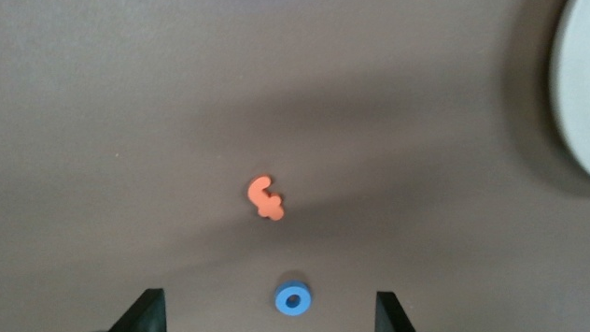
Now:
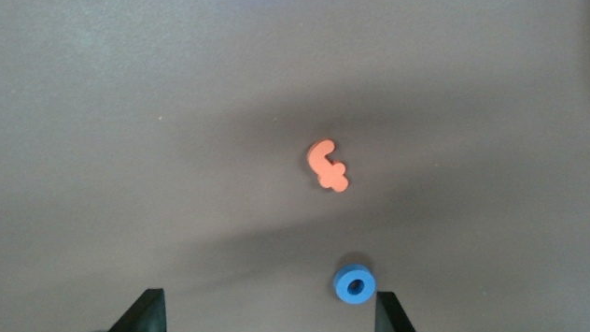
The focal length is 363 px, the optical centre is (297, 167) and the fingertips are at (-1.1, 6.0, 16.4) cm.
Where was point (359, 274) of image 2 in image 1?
[296, 290]
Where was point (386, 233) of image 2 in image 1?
[321, 254]
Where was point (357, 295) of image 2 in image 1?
[294, 308]
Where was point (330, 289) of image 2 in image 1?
[270, 301]
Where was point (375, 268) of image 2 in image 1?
[312, 285]
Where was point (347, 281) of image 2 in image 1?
[286, 295]
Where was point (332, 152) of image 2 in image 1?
[270, 186]
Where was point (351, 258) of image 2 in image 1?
[290, 276]
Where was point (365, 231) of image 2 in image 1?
[302, 252]
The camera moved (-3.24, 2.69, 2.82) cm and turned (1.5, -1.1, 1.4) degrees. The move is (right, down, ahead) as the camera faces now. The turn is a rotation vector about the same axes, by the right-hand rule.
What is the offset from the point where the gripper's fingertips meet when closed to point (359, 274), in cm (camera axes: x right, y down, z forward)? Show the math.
In image 1: (296, 290)
Lens distortion: small
With the camera's turn undone = (296, 290) rotated by (-1.5, 1.1, -1.4) degrees = (306, 301)
Parallax in x = 306 - 359 = -53 px
Pixels from centre = 306 - 297 = 9 px
Depth = (focal length * move right - pixels from centre * move ahead) / parallax = (363 * (-3.24) - 9 * 2.82) / (-53) = (-1176.12 - 25.38) / (-53) = -1201.5 / (-53) = 22.7 cm
Right of the camera = (x - centre x) * depth / focal length = (359 - 297) * 22.7 / 363 = 3.9 cm
Down from the camera = (y - centre y) * depth / focal length = (274 - 167) * 22.7 / 363 = 6.7 cm
From the fingertips = (right, down, depth) - fingertips = (3.9, 6.7, 22.7) - (-1.1, 6.0, 16.4) = (5.0, 0.7, 6.3) cm
Between the fingers? no
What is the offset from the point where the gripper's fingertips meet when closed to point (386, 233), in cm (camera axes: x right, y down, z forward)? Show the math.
In image 1: (321, 254)
Lens distortion: small
With the camera's turn undone = (321, 254) rotated by (-1.5, 1.1, -1.4) degrees = (330, 264)
Parallax in x = 330 - 386 = -56 px
Pixels from centre = 330 - 297 = 33 px
Depth = (focal length * move right - pixels from centre * move ahead) / parallax = (363 * (-3.24) - 33 * 2.82) / (-56) = (-1176.12 - 93.06) / (-56) = -1269.18 / (-56) = 22.7 cm
Right of the camera = (x - centre x) * depth / focal length = (386 - 297) * 22.7 / 363 = 5.6 cm
Down from the camera = (y - centre y) * depth / focal length = (233 - 167) * 22.7 / 363 = 4.1 cm
From the fingertips = (right, down, depth) - fingertips = (5.6, 4.1, 22.7) - (-1.1, 6.0, 16.4) = (6.7, -1.9, 6.3) cm
Between the fingers? no
